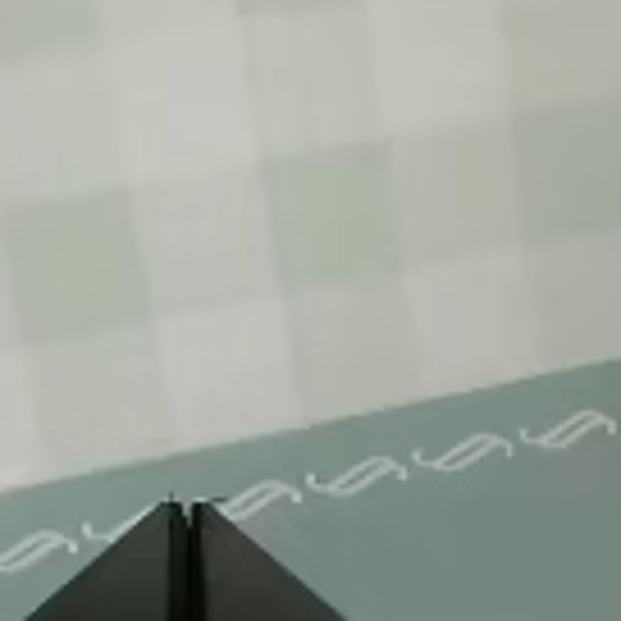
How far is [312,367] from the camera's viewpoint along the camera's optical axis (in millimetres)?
335

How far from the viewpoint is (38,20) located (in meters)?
0.309

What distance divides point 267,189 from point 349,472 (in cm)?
9.0

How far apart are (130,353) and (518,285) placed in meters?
0.122

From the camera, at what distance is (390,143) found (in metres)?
0.336

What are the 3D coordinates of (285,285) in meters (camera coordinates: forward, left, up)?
(0.331, 0.008, 0.008)

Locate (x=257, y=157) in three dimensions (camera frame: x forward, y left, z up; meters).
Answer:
(0.327, 0.016, 0.045)

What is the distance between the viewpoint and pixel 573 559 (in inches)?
14.08

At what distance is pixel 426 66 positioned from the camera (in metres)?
0.338

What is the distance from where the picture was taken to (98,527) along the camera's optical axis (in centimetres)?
32.1

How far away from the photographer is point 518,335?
0.350m

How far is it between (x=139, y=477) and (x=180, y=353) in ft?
0.128

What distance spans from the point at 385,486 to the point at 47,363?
0.363ft

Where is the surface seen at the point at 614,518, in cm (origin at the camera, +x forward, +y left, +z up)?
(36.0, -9.7, -6.7)

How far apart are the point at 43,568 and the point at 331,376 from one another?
0.104 metres

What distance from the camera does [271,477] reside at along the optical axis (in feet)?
1.094

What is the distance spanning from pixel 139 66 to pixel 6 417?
109mm

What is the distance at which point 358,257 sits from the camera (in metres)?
0.336
